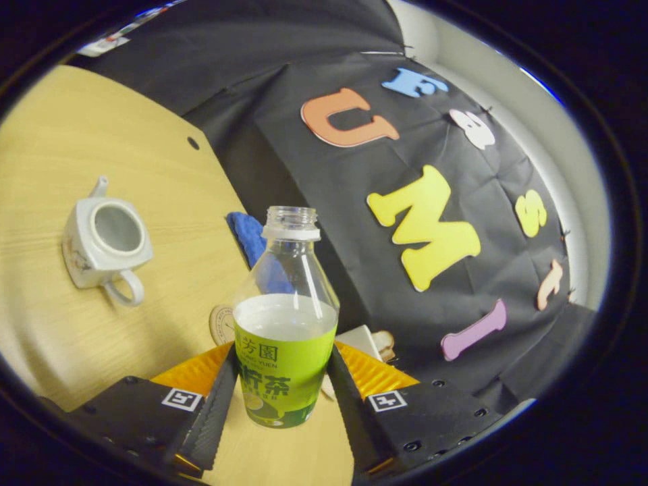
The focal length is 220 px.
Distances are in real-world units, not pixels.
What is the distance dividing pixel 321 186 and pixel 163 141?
47.6cm

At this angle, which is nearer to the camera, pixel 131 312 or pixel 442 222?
pixel 131 312

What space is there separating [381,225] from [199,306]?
0.542 metres

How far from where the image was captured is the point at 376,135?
0.681 m

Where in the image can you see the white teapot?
(106,239)

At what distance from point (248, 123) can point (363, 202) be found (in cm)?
54.2

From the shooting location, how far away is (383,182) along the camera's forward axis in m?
0.654

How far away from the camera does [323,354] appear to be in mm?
103

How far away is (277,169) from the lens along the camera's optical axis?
648mm

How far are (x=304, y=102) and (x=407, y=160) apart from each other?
1.538 ft

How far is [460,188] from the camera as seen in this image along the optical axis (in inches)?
25.95

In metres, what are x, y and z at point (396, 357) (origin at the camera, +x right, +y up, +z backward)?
(0.254, -0.413, -0.591)

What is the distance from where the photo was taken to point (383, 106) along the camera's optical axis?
708mm

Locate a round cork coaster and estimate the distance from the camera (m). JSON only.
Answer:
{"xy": [223, 325], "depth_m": 0.236}

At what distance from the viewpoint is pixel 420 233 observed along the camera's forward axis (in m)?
0.630

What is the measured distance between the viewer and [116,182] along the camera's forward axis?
0.601 ft

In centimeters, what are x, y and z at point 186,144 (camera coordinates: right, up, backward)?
(-39.0, 34.0, -48.6)

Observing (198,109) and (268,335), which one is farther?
(198,109)

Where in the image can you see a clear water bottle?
(285,337)

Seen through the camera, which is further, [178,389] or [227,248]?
[227,248]

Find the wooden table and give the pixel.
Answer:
(42, 155)
